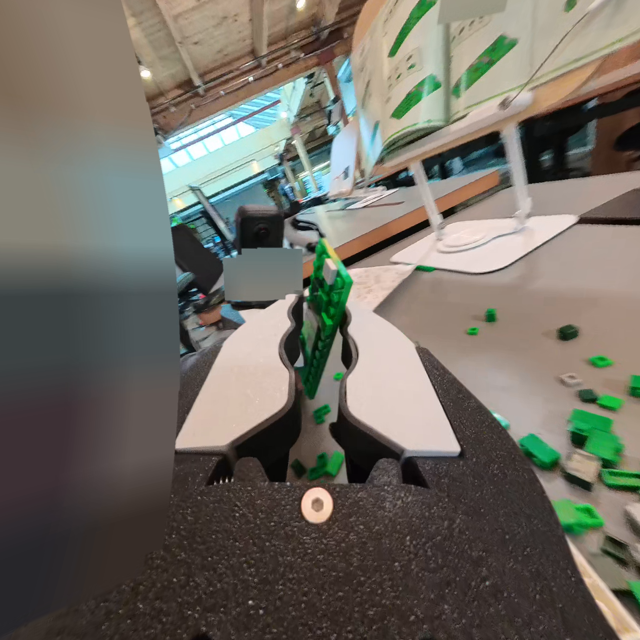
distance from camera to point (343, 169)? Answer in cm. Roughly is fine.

101 cm

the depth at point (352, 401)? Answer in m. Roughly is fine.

0.07 m

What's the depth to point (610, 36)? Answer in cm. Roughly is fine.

22 cm

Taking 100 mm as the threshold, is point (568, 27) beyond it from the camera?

yep

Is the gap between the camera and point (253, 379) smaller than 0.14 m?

yep

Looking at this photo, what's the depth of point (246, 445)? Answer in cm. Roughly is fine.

6 cm

